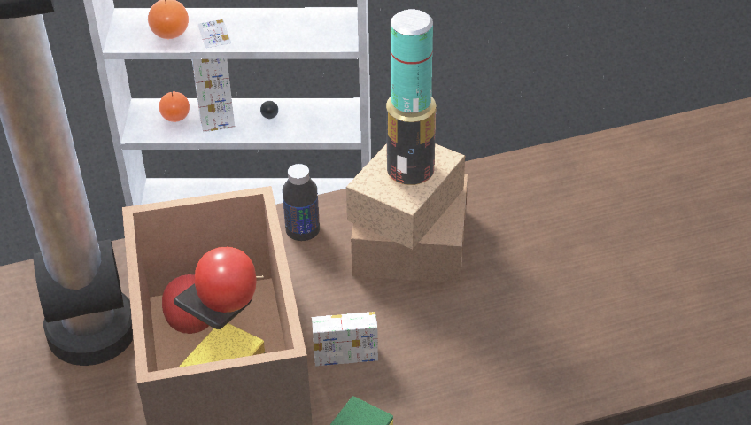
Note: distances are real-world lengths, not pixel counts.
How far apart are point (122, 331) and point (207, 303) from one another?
176 mm

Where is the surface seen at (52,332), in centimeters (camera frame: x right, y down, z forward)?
(-43.4, 16.1, 173.7)

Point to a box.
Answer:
(344, 338)

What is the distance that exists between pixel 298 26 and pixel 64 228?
1.177 m

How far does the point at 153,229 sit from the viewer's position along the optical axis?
1735 millimetres

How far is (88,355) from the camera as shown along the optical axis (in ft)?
5.645

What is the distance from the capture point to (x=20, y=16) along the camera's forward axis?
130.2 cm

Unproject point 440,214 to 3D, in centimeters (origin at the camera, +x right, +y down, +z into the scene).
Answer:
(9.2, 0.3, 182.1)

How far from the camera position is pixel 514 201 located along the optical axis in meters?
1.957

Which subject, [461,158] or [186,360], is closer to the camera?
[186,360]

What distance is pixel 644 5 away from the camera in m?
3.541

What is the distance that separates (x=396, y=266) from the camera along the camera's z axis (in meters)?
1.827

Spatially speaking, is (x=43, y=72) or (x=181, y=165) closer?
(x=43, y=72)

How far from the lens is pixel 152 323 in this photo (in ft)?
5.865

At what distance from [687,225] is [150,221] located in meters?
0.787

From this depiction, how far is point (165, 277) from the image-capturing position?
5.912 feet

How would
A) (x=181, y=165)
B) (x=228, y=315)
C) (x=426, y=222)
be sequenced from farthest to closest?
1. (x=181, y=165)
2. (x=426, y=222)
3. (x=228, y=315)

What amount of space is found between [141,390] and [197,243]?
306 mm
